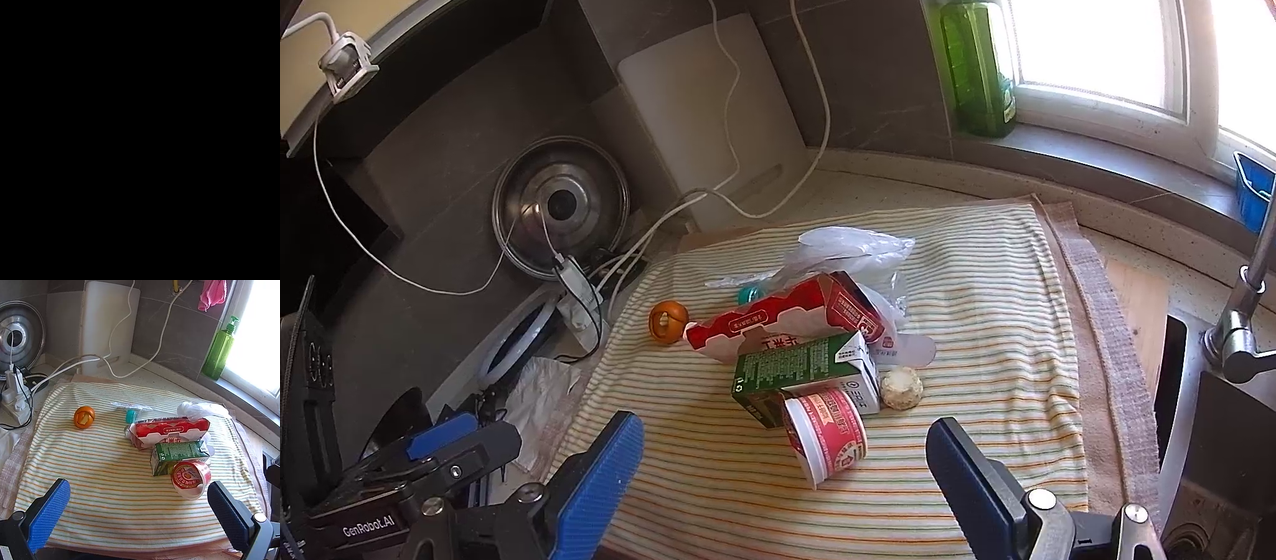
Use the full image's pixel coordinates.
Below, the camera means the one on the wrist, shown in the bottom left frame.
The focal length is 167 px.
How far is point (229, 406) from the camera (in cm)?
58.7
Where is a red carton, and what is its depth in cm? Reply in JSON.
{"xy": [170, 431], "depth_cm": 29.4}
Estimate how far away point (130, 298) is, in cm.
46.8
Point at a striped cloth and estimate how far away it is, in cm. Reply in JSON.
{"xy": [109, 479], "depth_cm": 31.2}
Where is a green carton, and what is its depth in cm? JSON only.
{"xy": [177, 454], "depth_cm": 30.1}
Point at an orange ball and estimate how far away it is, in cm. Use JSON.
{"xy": [84, 417], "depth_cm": 37.5}
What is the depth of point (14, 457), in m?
0.290
